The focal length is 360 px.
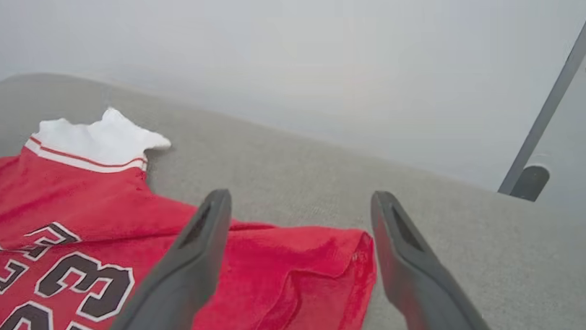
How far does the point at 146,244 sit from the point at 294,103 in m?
0.434

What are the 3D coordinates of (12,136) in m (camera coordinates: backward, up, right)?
(-0.445, 0.036, -0.354)

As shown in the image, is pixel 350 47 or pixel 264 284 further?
pixel 350 47

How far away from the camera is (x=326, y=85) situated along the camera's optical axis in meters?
0.623

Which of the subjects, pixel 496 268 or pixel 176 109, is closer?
pixel 496 268

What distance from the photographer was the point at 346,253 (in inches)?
10.61

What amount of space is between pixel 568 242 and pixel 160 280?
0.400m

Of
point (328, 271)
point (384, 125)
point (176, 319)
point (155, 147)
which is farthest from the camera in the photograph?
point (384, 125)

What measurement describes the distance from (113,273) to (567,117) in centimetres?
66.3

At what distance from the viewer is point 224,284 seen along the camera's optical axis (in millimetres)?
279

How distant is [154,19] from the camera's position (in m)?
0.677

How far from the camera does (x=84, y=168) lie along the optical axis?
379 mm

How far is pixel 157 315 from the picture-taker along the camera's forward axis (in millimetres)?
68

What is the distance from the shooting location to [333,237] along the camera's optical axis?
0.908ft

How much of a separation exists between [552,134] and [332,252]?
516mm

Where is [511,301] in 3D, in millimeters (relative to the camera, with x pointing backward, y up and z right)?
(-281, -110, 177)

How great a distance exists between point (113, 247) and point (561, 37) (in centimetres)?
57.3

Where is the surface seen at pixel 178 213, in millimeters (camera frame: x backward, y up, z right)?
(-301, -41, -97)

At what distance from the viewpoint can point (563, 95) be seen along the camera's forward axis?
539mm

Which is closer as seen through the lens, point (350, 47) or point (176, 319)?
point (176, 319)

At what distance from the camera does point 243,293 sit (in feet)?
0.894

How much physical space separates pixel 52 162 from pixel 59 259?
136 mm

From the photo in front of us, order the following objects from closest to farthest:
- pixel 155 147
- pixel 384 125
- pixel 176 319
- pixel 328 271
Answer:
pixel 176 319 → pixel 328 271 → pixel 155 147 → pixel 384 125
